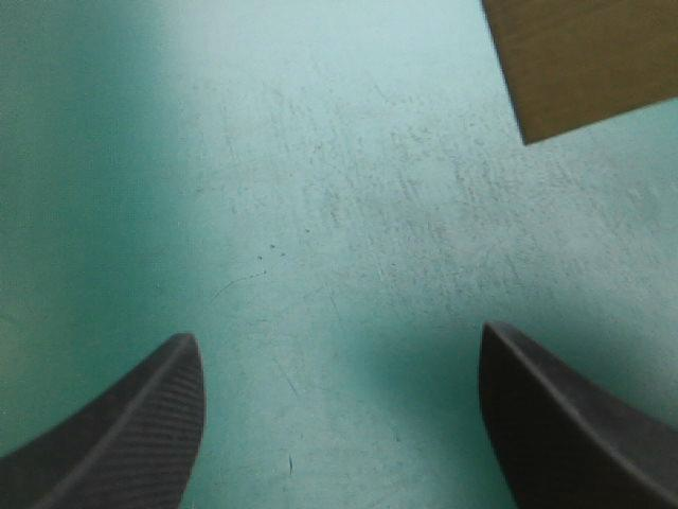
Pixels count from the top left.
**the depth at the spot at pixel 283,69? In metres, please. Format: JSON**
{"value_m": 0.530}

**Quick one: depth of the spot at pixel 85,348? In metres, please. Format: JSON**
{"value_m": 0.324}

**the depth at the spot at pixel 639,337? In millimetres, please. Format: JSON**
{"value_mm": 367}

